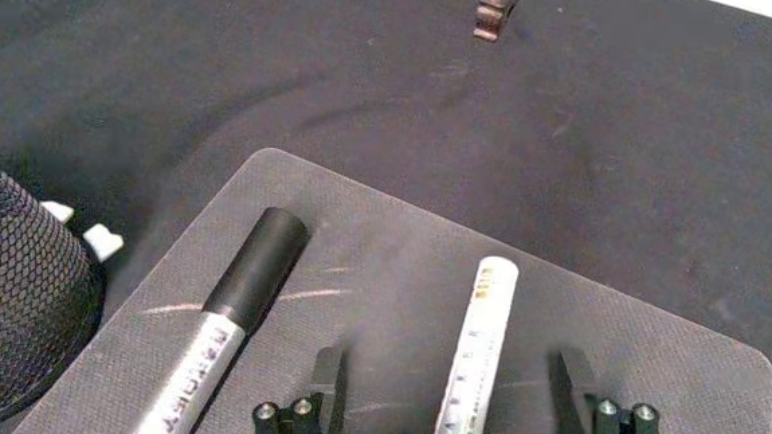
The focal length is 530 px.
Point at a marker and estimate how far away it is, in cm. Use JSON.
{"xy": [239, 300], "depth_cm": 18.3}
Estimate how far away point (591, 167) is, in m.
0.24
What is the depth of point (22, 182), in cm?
22.7
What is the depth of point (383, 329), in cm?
19.5
